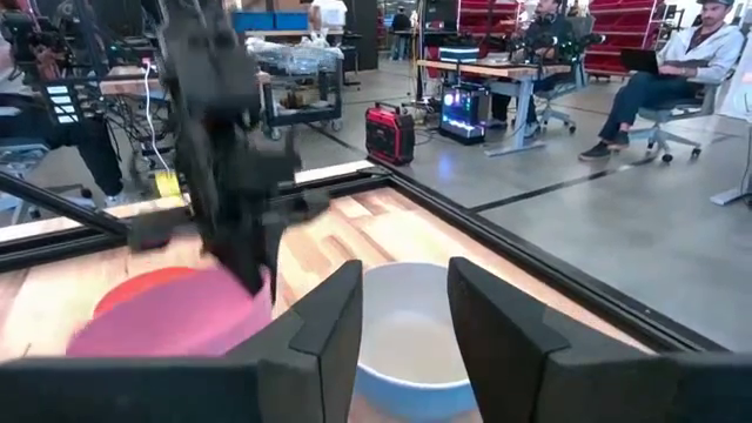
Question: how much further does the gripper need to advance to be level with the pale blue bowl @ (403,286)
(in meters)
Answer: 0.275 m

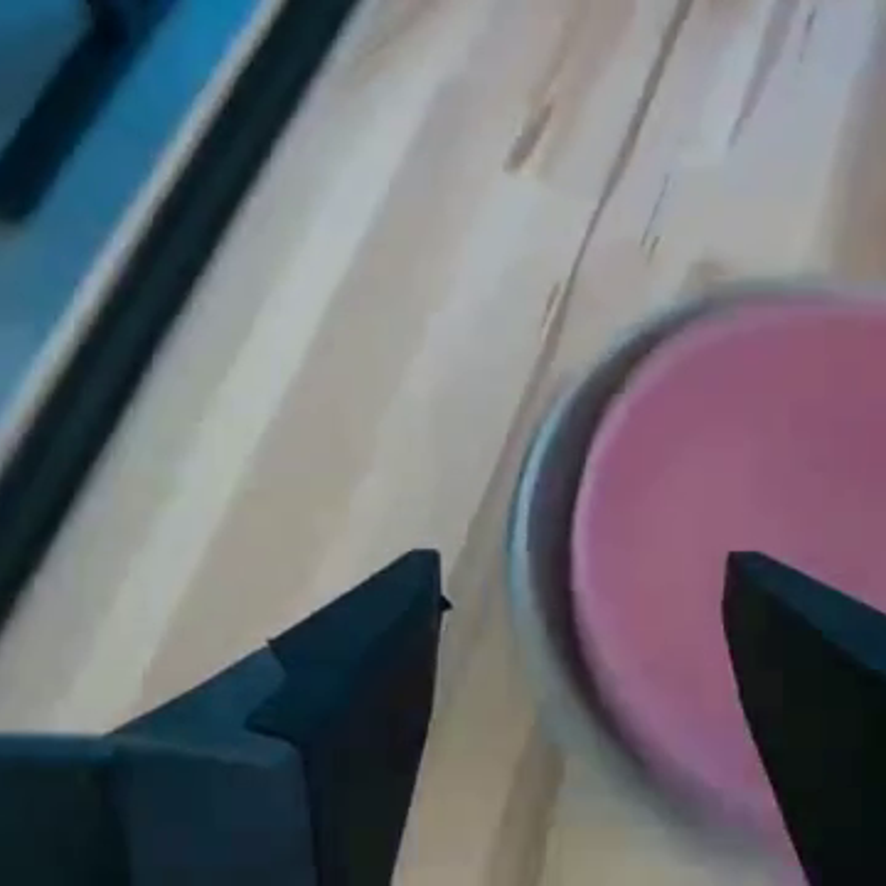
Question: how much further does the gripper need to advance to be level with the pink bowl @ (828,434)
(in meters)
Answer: 0.141 m

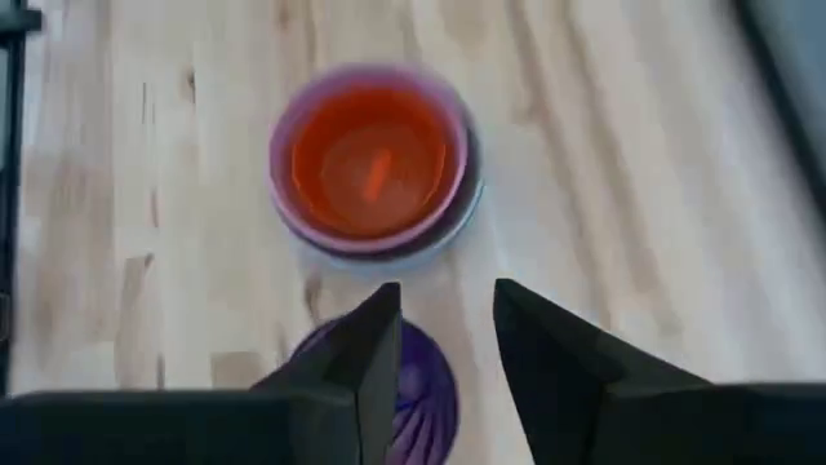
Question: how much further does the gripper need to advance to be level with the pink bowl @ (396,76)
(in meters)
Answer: 0.253 m

